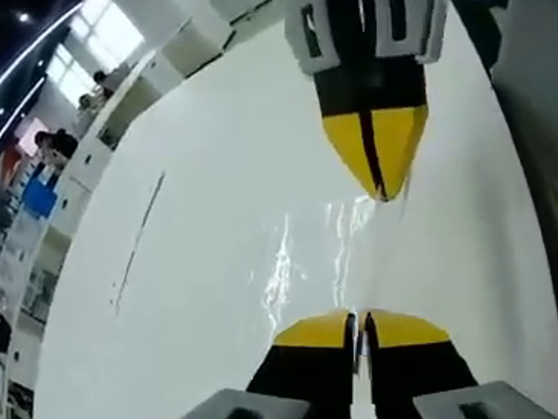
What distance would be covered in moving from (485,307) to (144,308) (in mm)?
440

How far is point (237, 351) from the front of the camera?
0.966 feet

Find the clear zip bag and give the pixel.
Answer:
(349, 252)

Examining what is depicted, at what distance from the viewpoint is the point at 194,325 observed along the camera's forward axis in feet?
1.157

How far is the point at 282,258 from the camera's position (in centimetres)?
31.6

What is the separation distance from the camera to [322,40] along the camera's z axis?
0.141m

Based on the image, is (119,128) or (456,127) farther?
(119,128)

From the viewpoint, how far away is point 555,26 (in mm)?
135

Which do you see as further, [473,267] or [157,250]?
[157,250]

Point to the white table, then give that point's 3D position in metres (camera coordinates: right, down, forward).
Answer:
(194, 297), at (-0.106, 0.108, 0.377)

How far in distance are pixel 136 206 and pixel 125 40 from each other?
5.330 meters

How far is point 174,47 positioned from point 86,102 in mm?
2358

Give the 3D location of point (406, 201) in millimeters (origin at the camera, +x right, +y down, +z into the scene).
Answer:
(106, -5, 256)

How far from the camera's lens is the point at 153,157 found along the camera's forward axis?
76.3 cm

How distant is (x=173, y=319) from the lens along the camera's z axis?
1.262 feet

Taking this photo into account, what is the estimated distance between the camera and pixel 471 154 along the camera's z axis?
23.2cm

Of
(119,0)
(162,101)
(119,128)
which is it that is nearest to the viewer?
(162,101)

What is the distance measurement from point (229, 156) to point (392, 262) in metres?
0.330

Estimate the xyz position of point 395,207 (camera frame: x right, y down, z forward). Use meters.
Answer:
(0.097, 0.000, 0.260)
